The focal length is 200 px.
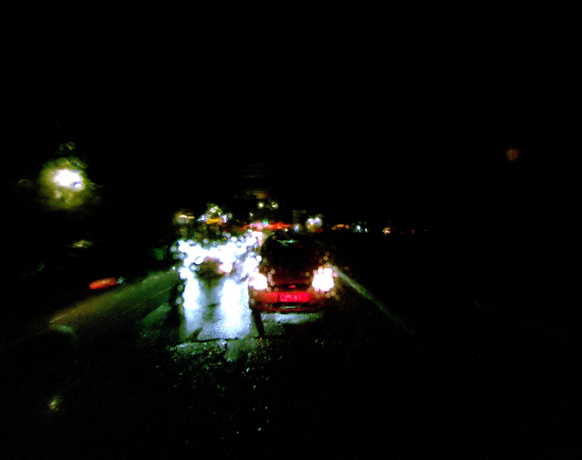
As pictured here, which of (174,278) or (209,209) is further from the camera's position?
(209,209)

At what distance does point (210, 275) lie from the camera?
808 cm

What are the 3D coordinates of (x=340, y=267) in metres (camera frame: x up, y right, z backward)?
(-1.38, 1.88, -7.99)

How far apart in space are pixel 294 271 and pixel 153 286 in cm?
247

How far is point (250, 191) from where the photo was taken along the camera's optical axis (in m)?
17.8

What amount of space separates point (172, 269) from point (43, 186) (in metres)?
11.4

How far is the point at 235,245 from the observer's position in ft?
31.1

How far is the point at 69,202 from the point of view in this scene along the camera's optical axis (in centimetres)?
1108

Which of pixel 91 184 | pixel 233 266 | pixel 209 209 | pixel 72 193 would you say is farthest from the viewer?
pixel 209 209

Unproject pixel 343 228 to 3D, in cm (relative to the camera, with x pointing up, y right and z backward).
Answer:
(110, 1612, -6371)

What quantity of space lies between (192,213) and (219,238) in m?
19.5

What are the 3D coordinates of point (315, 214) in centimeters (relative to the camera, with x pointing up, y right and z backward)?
(548, 723, -6228)

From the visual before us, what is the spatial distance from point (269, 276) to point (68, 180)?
14.1 meters

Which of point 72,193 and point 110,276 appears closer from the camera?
point 110,276

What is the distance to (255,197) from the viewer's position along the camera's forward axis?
70.6 feet

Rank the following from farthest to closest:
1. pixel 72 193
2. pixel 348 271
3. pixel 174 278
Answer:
pixel 72 193
pixel 348 271
pixel 174 278

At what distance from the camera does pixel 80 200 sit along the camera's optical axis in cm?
1169

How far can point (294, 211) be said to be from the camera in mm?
41830

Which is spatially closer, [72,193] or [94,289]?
[94,289]

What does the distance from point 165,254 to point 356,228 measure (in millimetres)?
63227

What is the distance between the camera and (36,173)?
9621 millimetres

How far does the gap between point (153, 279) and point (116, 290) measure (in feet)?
2.75

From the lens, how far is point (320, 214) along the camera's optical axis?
6219cm
